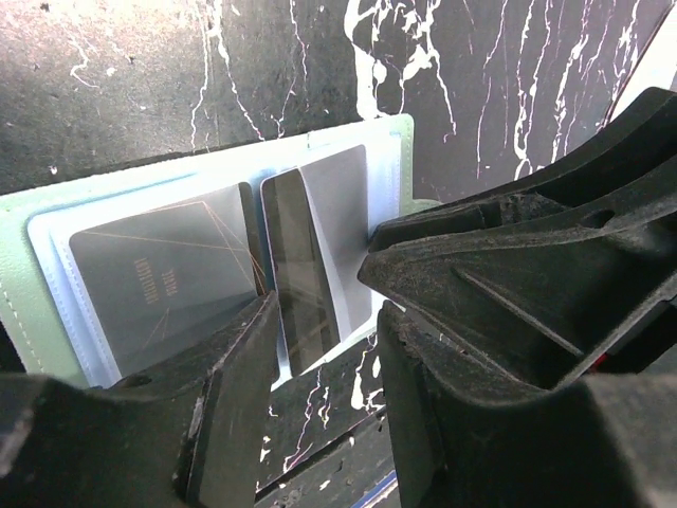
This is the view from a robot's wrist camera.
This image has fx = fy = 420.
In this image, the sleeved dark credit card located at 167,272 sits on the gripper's left.
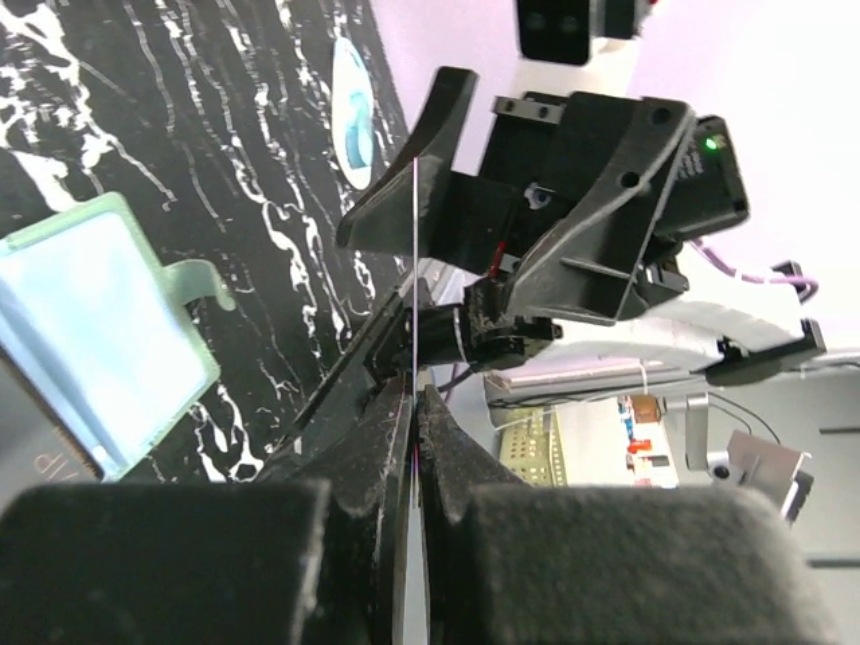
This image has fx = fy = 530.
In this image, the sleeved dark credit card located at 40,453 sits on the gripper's left.
